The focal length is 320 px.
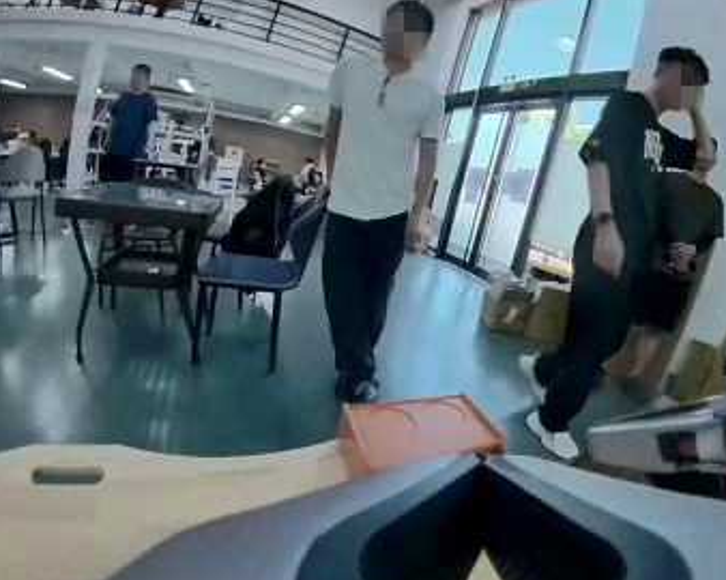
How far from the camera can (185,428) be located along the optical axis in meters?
1.09

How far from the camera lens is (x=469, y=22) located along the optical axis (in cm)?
423.0

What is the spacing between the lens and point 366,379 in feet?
4.35

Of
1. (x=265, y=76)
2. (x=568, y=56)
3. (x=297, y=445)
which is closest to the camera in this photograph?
(x=297, y=445)

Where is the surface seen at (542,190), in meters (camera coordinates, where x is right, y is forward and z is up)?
(1.897, 3.074, 1.137)

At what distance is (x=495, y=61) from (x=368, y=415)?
504.8cm

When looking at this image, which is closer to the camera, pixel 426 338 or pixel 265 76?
pixel 426 338

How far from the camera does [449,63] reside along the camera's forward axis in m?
4.42

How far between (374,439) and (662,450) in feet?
1.32

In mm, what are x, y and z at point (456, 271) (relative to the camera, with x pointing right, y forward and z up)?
(1206, 4131, 246)

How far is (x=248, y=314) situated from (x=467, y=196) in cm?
338.2

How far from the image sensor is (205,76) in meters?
4.94

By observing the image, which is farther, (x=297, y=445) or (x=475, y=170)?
(x=475, y=170)

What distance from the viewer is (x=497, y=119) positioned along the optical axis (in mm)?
3728

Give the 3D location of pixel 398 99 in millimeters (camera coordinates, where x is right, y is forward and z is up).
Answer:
(90, 1058, 668)

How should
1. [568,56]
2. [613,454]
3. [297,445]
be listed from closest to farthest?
[613,454]
[297,445]
[568,56]

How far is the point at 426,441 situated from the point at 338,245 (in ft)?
2.86

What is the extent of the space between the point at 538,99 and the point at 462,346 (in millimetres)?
3107

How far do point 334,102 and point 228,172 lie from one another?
320.9 cm

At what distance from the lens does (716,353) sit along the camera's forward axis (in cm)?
126.1

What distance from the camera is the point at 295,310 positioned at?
214.5 centimetres

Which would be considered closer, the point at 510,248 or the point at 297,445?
the point at 297,445

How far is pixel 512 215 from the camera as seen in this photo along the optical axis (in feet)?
11.45
